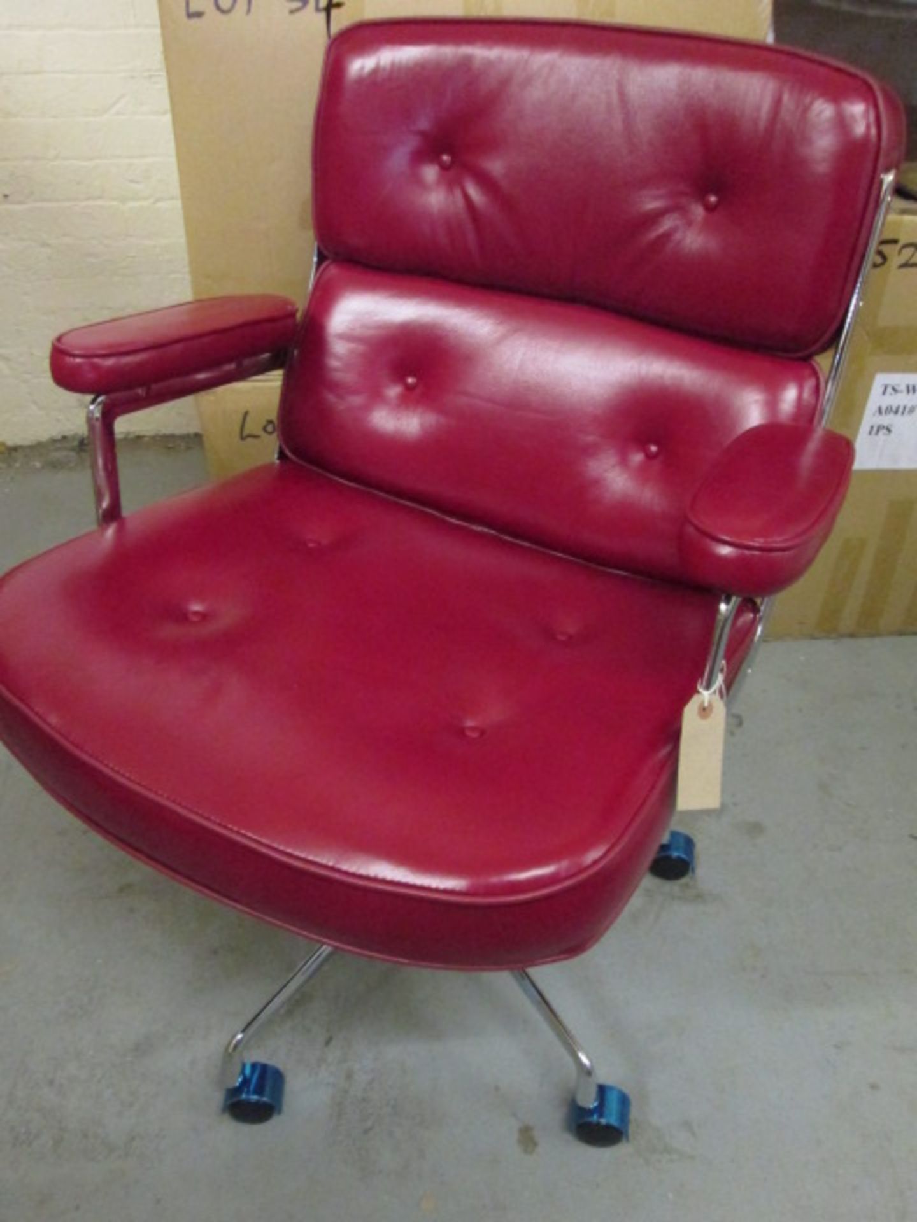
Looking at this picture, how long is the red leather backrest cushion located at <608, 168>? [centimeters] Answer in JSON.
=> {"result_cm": 53}
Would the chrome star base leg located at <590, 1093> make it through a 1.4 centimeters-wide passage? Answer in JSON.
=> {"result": false}
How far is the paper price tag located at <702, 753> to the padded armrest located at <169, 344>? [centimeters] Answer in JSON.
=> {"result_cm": 62}
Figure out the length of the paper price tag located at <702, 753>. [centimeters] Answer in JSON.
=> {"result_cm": 9}
